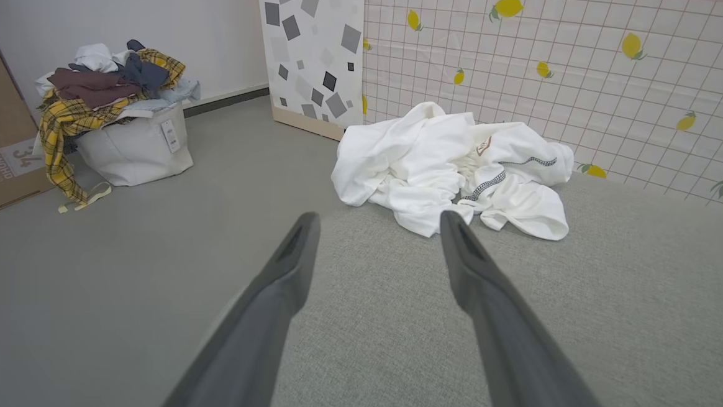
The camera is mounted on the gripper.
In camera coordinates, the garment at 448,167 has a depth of 0.36 metres.
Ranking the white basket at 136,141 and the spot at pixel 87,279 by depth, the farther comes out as the white basket at 136,141.
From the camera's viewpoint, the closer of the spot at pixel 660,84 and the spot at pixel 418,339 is the spot at pixel 418,339.
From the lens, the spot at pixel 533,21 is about 0.77 metres away.
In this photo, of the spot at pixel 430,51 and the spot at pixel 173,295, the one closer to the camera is the spot at pixel 173,295.
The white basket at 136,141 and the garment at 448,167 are 1.07 metres apart.
